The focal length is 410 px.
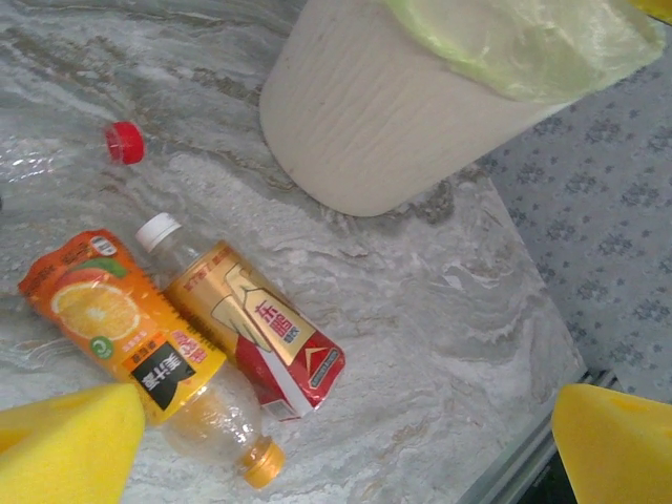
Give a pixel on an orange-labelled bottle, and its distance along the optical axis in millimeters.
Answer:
(121,331), 248 millimeters

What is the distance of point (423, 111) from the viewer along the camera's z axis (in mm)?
327

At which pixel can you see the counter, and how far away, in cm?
(452, 315), 51.7 cm

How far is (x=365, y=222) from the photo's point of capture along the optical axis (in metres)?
0.493

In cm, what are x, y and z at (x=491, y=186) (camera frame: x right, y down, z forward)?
(26.0, -11.4, 70.8)

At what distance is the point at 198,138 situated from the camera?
15.86 inches

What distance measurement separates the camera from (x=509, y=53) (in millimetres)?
268

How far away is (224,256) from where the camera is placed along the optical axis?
0.298 m

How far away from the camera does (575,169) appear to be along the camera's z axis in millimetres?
691

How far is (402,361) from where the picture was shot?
0.441 metres

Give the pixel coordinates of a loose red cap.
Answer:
(124, 142)

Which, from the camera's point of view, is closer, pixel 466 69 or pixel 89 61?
pixel 466 69

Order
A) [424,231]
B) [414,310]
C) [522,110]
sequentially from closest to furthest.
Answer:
[522,110], [414,310], [424,231]

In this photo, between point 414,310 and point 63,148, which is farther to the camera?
point 414,310

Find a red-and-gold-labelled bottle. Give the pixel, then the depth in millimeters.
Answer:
(263, 336), 290 millimeters

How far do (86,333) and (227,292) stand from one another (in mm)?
88

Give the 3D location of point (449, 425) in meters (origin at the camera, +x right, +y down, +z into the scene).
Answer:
(0.118, 0.188, 0.444)

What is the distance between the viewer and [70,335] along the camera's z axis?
24.8 cm

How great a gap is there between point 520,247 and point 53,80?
655 mm

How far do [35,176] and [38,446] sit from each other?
1.028 feet

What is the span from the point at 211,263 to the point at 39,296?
10.2cm
